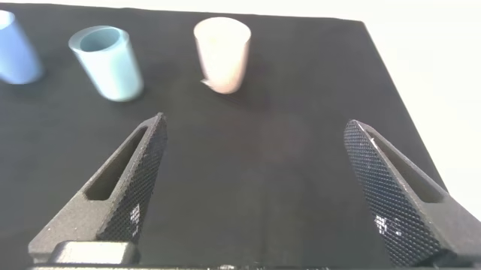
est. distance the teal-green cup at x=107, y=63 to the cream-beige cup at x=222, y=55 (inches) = 6.5
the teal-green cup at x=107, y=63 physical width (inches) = 3.1
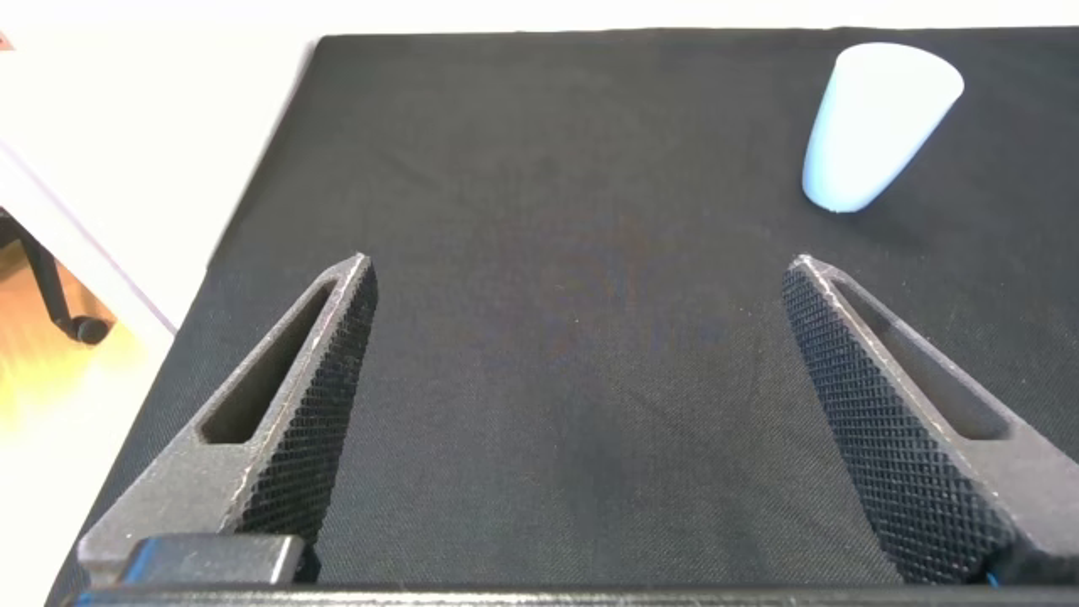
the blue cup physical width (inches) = 2.9
